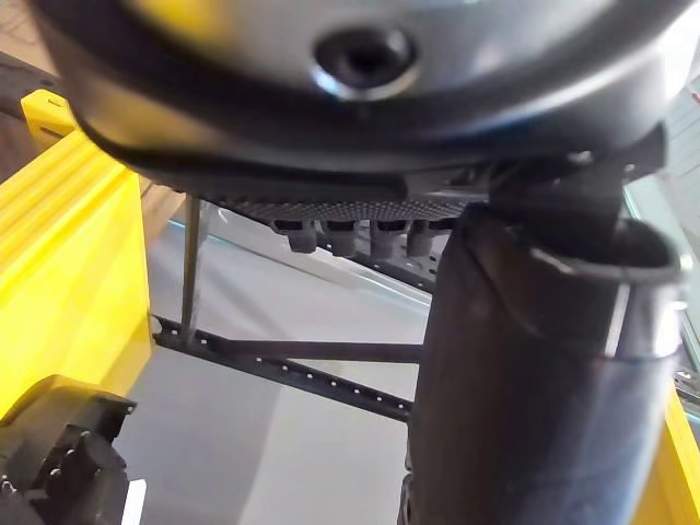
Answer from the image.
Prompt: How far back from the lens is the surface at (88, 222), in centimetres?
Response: Looks like 24.3 cm.

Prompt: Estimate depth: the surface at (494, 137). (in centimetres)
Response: 4.8 cm.

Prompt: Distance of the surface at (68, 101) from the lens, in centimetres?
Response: About 5.1 cm.

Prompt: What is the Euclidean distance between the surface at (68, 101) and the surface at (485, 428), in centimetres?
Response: Somewhere around 9.1 cm.

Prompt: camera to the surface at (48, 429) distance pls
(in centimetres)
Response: The depth is 23.2 cm.

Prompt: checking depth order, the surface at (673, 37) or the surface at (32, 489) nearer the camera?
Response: I'd say the surface at (673, 37).

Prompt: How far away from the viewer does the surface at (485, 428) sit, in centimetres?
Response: About 6.4 cm from the camera.

